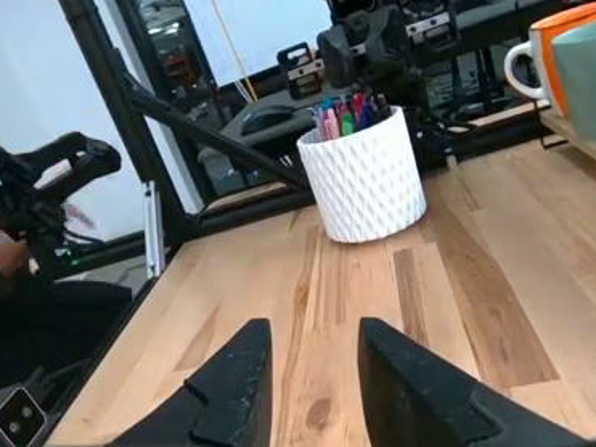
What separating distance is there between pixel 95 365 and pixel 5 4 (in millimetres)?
2532

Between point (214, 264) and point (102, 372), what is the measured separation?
0.215 meters

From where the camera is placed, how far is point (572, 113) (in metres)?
0.527

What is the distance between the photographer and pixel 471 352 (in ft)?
1.193

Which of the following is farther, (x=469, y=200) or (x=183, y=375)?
(x=469, y=200)

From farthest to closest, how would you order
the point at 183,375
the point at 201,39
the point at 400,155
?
the point at 201,39 > the point at 400,155 > the point at 183,375

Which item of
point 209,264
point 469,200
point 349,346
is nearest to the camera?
point 349,346

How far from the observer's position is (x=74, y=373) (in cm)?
53.1

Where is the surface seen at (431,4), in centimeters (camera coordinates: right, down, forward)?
(13.0, -21.5, 53.4)

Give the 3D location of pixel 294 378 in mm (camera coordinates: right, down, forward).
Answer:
(-3, 121, 402)

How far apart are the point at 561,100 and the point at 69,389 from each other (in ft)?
1.906

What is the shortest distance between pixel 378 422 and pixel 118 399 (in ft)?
1.389

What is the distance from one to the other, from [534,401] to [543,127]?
507mm

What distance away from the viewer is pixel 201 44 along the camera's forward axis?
337.4cm

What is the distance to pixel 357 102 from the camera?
0.579 meters

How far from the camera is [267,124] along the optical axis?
1.094 meters

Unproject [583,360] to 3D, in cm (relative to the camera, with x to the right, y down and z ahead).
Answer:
(17.5, 8.5, 32.5)

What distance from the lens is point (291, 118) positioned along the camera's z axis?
107.0cm

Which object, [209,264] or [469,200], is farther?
[209,264]

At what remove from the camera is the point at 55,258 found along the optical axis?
85.6 centimetres

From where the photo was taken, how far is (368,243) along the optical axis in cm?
58.4

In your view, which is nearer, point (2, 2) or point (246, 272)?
point (246, 272)

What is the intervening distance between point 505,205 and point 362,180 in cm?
15.3
